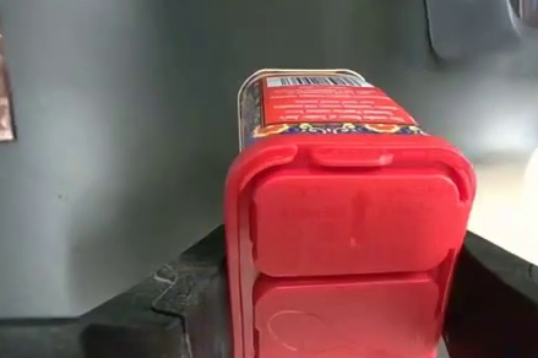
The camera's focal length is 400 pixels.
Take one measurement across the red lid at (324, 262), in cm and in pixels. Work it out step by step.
Real size ~ 4.4 cm
Edges: (228, 262), (452, 262)
Size in pixels = 452 - 228 = 224 px
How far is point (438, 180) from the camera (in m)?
0.071
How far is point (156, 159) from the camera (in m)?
0.242
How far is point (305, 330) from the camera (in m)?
0.080
